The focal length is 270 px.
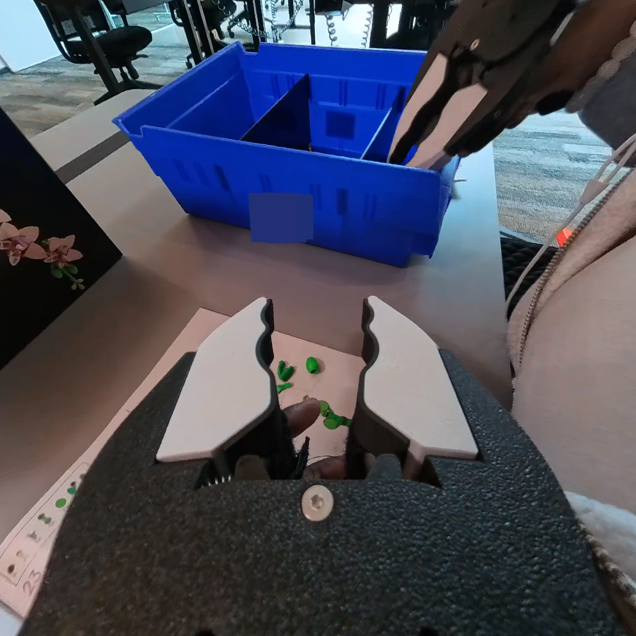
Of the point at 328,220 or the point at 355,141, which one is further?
the point at 355,141

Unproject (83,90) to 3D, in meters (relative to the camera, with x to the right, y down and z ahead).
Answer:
(-2.398, -2.330, 2.730)

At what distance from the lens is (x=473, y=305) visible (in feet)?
0.756

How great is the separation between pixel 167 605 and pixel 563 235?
1437 mm

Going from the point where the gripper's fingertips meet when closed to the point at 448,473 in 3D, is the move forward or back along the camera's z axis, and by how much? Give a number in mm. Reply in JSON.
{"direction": "back", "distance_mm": 87}

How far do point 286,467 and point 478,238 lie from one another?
0.915 feet

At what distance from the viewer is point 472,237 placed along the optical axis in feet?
0.915

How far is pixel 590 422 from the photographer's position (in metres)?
0.121

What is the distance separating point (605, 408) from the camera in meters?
0.118

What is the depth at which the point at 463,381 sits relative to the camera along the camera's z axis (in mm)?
79

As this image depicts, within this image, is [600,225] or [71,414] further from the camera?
[71,414]

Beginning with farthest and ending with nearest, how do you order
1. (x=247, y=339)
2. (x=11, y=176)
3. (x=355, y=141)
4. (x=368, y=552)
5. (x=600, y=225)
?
1. (x=355, y=141)
2. (x=11, y=176)
3. (x=600, y=225)
4. (x=247, y=339)
5. (x=368, y=552)

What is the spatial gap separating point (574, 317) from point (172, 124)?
385 millimetres

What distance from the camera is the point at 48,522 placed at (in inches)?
6.11

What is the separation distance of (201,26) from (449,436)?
363.1 cm

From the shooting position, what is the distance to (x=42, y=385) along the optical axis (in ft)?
0.672

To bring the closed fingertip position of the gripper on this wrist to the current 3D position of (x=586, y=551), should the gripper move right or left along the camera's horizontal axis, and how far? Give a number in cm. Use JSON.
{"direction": "right", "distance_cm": 4.7}

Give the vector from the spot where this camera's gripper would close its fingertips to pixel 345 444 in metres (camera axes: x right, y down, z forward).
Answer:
(0.018, 0.091, 0.029)

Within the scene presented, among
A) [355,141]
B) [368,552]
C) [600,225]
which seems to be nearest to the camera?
[368,552]

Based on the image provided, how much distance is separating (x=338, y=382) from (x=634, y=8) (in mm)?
300

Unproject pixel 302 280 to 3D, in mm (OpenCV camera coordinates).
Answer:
(-14, -36, 257)

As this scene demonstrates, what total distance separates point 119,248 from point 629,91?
0.459 meters

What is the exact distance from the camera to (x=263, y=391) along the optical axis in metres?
0.077

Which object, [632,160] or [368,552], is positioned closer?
[368,552]

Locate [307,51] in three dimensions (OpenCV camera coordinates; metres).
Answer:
(-0.012, -0.307, 0.307)

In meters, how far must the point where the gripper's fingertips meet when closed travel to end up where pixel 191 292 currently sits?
0.163

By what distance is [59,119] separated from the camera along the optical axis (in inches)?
91.77
